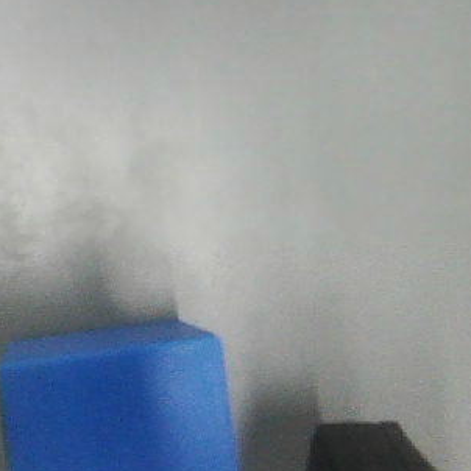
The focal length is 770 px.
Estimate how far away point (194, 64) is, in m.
0.14
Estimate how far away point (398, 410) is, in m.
0.15
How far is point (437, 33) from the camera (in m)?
0.15
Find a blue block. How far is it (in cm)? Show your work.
Position in the image: (122, 456)
Edge pixels: (10, 469), (234, 438)
Size in the image = √((234 - 10)² + (469 - 438)²) = 226 px
Real size ≈ 3.3 cm
Depth = focal length × real size / size in the image = 770 × 3.3 / 226 = 11.2 cm
